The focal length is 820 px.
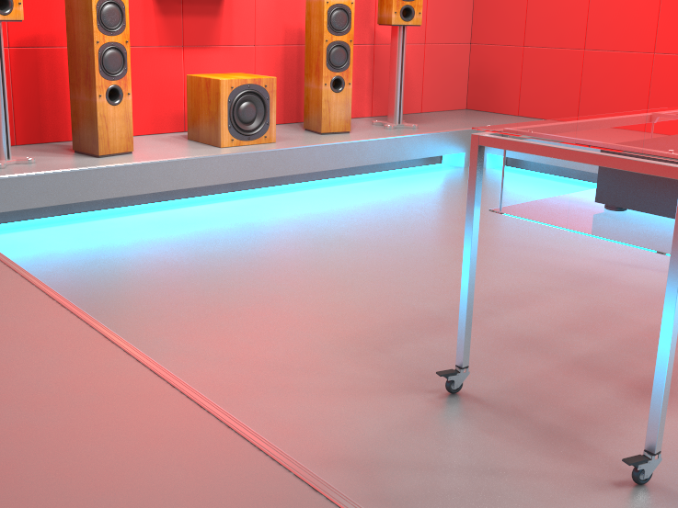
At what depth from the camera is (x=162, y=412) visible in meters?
1.46

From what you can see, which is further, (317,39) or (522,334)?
(317,39)

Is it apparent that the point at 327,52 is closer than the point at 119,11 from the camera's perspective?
No

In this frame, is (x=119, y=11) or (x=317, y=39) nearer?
(x=119, y=11)

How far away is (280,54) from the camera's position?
5.11 metres

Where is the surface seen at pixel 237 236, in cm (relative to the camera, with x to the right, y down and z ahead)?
(-44, -8, 354)

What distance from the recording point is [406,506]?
1.65m

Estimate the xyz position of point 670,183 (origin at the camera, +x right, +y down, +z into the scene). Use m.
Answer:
(0.77, -0.17, 1.93)

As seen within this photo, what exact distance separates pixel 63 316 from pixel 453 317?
128 cm

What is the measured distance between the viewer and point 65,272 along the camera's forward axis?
9.83ft

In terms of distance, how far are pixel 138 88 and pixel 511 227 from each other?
2.22 meters

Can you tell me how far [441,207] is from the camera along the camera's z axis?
4.19 meters

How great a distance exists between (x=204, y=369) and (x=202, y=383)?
3.4 inches

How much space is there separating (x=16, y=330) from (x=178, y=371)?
517 millimetres

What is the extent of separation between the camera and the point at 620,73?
533 cm

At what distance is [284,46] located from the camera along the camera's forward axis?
512cm

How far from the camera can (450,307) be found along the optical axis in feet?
9.06

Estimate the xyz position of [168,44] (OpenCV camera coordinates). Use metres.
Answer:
(-0.97, -1.20, 4.60)

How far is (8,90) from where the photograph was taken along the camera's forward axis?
4.08 metres

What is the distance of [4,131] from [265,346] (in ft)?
6.47

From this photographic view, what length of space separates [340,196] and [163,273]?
156cm

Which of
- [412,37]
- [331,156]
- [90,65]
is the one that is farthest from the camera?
[412,37]

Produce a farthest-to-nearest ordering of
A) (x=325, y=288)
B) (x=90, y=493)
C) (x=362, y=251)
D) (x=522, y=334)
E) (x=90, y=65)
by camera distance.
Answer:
(x=90, y=65) → (x=362, y=251) → (x=325, y=288) → (x=522, y=334) → (x=90, y=493)
